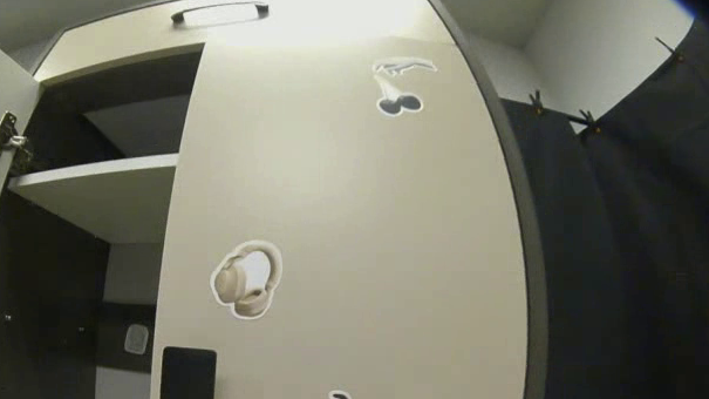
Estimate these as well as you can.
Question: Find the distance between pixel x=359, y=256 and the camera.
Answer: The depth is 0.240 m.

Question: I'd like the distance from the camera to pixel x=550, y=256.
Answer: It's 0.756 m away.

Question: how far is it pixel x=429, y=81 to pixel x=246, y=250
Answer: Looks like 0.240 m.

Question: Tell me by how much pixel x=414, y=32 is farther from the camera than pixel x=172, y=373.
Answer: Looks like 0.215 m.

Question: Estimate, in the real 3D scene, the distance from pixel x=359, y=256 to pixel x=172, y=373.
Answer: The distance is about 0.141 m.

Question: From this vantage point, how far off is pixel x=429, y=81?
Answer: I'd say 0.331 m.

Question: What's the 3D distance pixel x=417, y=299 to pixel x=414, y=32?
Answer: approx 0.322 m

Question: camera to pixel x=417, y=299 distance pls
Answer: I'd say 0.230 m.

